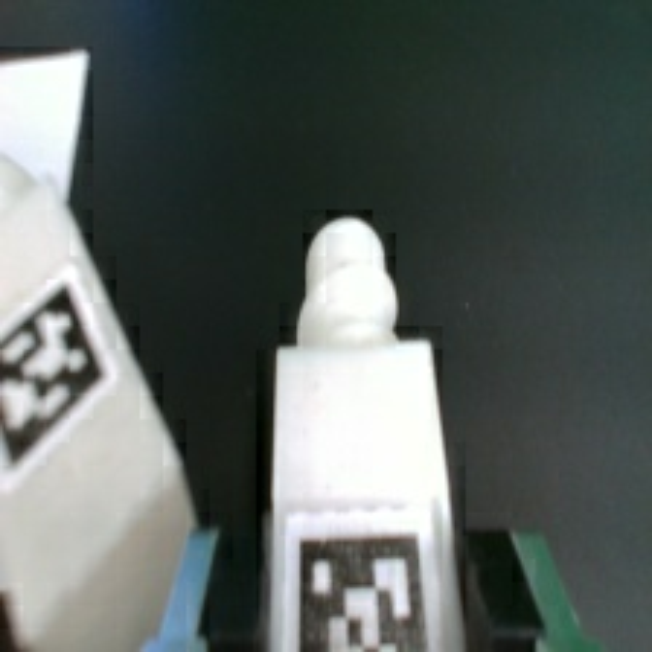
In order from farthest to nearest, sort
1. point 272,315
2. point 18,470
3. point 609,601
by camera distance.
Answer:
point 272,315
point 609,601
point 18,470

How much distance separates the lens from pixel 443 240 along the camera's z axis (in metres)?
0.152

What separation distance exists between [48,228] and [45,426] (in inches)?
1.28

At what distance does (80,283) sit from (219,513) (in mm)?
45

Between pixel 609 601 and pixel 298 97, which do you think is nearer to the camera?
pixel 609 601

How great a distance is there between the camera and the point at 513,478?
12.1 cm

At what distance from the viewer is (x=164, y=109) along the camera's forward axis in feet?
0.581

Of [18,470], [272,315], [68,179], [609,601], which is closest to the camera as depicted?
[18,470]

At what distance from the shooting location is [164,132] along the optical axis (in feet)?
0.564

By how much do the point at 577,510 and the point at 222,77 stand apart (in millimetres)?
150

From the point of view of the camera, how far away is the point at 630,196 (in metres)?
0.160

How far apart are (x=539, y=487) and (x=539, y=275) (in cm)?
4.4

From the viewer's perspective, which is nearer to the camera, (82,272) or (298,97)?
(82,272)

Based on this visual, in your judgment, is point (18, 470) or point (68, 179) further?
point (68, 179)

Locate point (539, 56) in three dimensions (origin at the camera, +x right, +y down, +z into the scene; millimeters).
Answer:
(86, -61, 190)

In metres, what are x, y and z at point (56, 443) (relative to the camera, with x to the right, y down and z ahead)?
(-0.052, 0.013, 0.088)

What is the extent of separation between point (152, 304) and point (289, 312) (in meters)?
0.042

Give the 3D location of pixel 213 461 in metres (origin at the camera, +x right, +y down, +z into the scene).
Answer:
(-0.031, 0.021, 0.122)

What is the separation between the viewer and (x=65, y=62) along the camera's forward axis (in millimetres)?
188

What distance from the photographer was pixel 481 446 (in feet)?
0.407

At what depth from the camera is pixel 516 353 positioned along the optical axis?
0.445ft

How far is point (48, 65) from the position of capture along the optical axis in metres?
0.187

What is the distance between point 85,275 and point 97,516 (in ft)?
0.115
